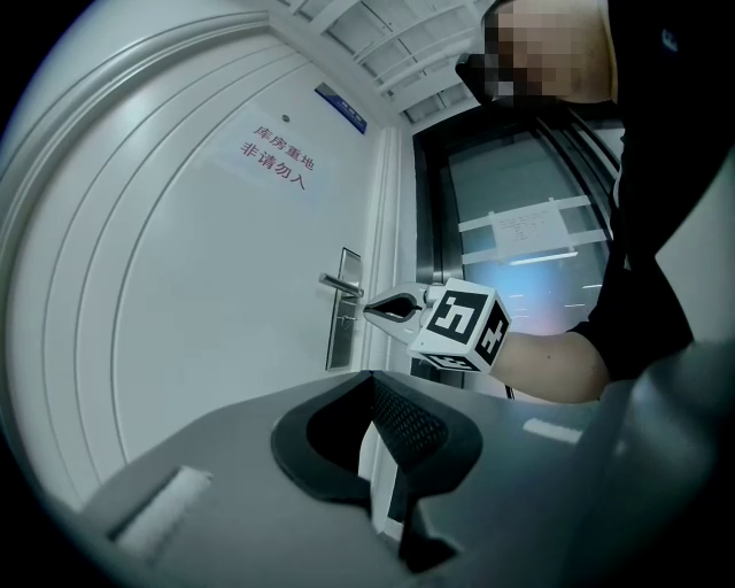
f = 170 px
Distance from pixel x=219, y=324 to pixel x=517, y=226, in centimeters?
approximately 107.4cm
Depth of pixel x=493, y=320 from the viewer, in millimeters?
approximately 150mm
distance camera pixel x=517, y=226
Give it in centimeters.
approximately 62.2cm
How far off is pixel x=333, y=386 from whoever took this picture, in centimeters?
approximately 8.4cm
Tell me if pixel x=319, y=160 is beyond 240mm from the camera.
yes
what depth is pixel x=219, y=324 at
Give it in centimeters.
approximately 24.9cm
